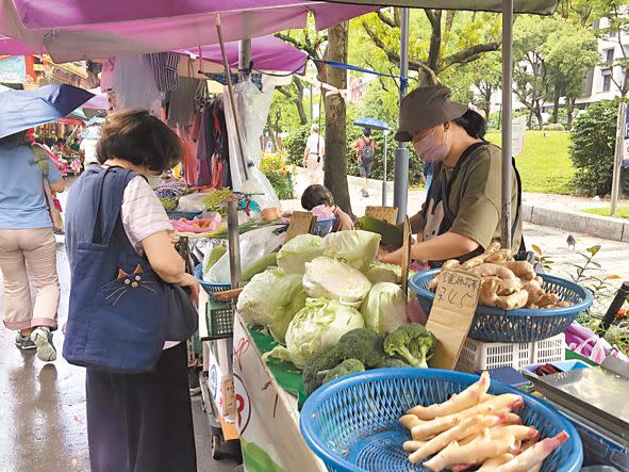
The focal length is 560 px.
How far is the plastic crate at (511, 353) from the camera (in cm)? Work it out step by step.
Opposite edges: (459, 356), (566, 350)
Real span ~ 35.7 cm
Span in pixels = sqrt((566 - 459)**2 + (356 - 350)**2) = 107 px
Distance = focal length * real span / span in pixels = 560 * 35.7 / 107 = 186.8 cm
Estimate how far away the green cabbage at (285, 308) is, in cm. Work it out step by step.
Opposite edges: (295, 274), (280, 343)
Real span ~ 30.3 cm
Span in pixels = sqrt((295 - 280)**2 + (343 - 274)**2) = 71 px
Distance = focal length * real span / span in pixels = 560 * 30.3 / 71 = 239.0 cm
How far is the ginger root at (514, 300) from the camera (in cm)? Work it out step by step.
Opposite edges: (496, 305), (528, 295)
Real span ~ 10.4 cm
Span in pixels = sqrt((528 - 496)**2 + (305 - 295)**2) = 34 px
Distance = focal length * real span / span in pixels = 560 * 10.4 / 34 = 171.3 cm
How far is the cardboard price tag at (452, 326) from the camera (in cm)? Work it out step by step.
Opposite edges: (463, 272), (436, 368)
Real span ~ 32.2 cm
Span in pixels = sqrt((463 - 436)**2 + (368 - 272)**2) = 100 px
Distance = focal length * real span / span in pixels = 560 * 32.2 / 100 = 180.3 cm
